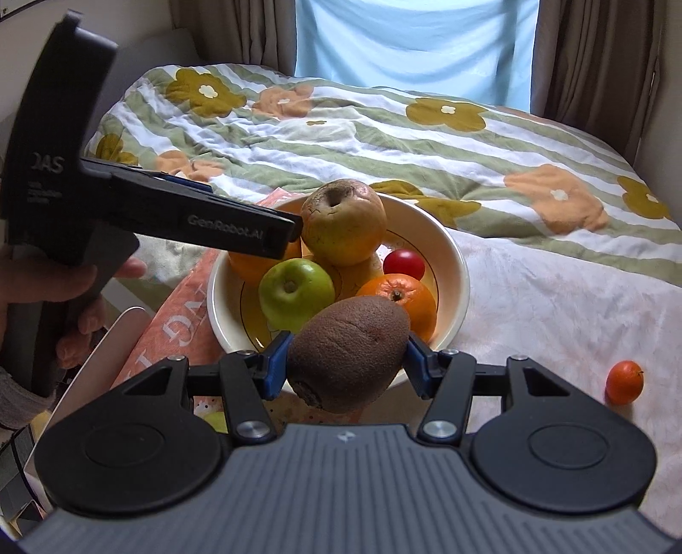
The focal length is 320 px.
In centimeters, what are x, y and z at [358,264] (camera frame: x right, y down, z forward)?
(1.2, 0.0, 27.2)

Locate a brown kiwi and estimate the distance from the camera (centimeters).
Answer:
(349, 349), 11.5 centimeters

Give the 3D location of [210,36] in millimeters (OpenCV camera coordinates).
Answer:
(-653, -1106, 1149)

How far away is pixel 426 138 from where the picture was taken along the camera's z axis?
2.680 feet

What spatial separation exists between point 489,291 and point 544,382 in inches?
7.65

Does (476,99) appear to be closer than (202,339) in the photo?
No

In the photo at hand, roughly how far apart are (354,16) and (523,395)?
1.572 metres

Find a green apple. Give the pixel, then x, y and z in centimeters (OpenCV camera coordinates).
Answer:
(296, 294), at (-3.1, 2.0, 20.5)

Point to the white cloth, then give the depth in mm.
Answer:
(554, 307), 236 mm

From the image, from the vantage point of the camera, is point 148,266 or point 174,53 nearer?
point 148,266

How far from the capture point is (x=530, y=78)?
3.445 ft

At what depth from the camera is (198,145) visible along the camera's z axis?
865 mm

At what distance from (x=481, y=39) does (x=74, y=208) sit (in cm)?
152.6

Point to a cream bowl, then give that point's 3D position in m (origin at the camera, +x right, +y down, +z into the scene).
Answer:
[452, 264], at (0.084, 0.000, 0.241)

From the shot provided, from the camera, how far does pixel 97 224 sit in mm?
100

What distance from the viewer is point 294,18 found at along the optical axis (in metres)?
1.146

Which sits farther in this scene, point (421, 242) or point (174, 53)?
point (174, 53)

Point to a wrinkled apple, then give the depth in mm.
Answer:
(343, 221), 233 mm

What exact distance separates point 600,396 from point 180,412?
28.0 centimetres

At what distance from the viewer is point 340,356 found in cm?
11.3

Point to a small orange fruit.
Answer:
(624,381)

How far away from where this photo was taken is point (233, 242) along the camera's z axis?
136 mm

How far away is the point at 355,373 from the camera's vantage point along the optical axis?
112 mm
